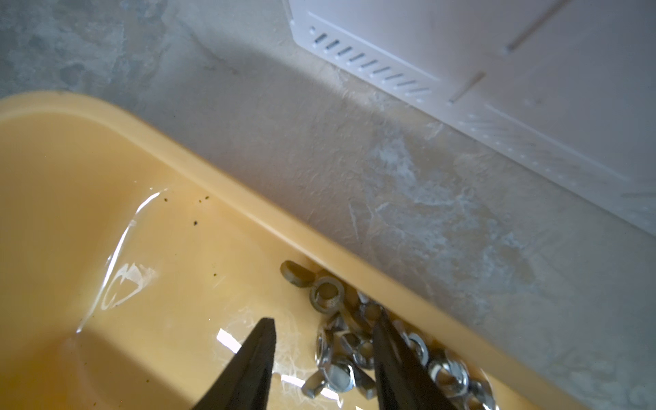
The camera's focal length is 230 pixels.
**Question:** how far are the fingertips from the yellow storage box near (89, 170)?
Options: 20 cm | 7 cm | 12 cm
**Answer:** 12 cm

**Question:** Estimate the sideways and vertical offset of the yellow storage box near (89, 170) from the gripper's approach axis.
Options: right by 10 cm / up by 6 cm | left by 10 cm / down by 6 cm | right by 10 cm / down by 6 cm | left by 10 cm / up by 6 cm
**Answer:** left by 10 cm / up by 6 cm

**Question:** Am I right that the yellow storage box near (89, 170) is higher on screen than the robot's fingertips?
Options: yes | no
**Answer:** yes

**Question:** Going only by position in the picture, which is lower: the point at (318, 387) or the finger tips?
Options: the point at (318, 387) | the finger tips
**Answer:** the point at (318, 387)

